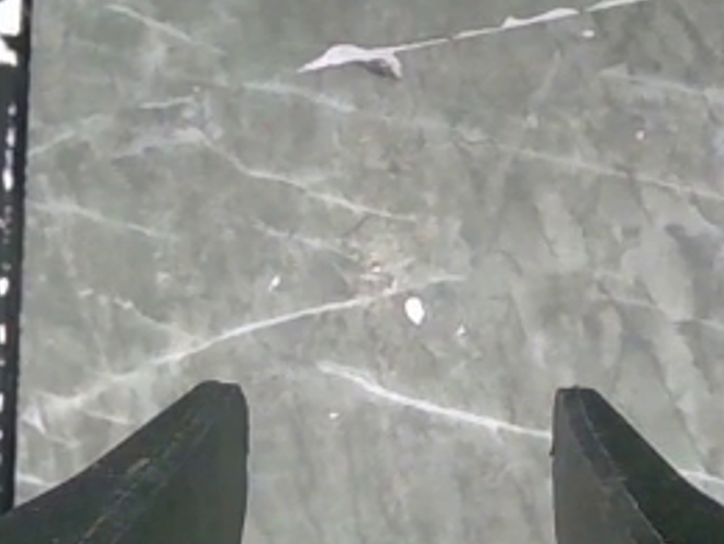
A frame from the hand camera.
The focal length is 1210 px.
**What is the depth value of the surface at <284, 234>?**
It's about 37.3 centimeters away.

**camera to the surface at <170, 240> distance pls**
Estimated at 38.7 centimeters.

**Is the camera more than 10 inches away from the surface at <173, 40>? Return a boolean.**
True

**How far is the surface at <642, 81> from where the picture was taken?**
Depth: 34.5 centimeters.

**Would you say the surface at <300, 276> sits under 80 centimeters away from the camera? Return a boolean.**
True

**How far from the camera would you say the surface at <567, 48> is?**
I'd say 35.7 centimeters.

